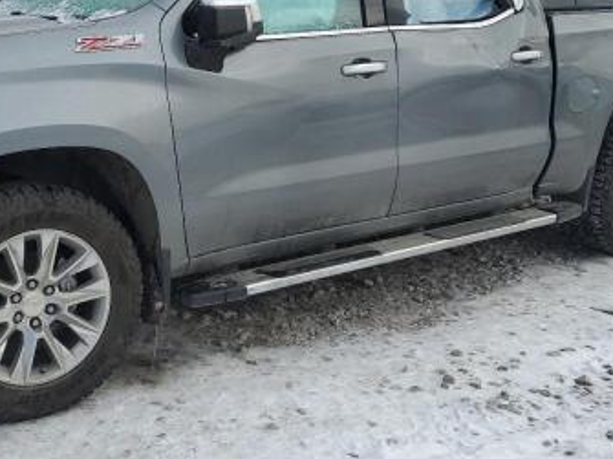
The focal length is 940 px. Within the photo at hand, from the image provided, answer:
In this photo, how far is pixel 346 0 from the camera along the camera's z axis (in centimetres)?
415

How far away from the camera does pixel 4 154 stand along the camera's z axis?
3.21m

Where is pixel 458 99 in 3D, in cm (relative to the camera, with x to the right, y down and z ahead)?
(71, -61, 446)

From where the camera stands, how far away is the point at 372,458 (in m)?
3.26

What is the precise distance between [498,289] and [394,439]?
1.88m

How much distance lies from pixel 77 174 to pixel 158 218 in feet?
1.18

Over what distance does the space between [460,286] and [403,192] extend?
95cm

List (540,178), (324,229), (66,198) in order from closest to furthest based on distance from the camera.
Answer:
(66,198) < (324,229) < (540,178)

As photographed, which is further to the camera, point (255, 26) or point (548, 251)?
point (548, 251)

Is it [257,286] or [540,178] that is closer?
[257,286]

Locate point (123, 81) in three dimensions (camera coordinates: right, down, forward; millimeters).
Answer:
(-678, -550, 3431)

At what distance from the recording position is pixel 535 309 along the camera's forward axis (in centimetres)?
479

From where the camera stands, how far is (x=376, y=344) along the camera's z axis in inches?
169

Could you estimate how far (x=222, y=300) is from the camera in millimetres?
3753

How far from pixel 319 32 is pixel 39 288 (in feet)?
5.25

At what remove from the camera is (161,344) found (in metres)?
4.22

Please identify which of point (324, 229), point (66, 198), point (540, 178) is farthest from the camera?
point (540, 178)

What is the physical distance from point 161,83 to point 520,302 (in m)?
2.31

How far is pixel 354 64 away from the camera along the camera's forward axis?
4.05 m

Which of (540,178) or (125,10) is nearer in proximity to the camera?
(125,10)

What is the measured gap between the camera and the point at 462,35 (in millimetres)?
4492

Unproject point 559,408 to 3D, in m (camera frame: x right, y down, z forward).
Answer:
(0.94, 0.67, 3.70)

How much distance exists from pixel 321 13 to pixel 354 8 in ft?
0.60
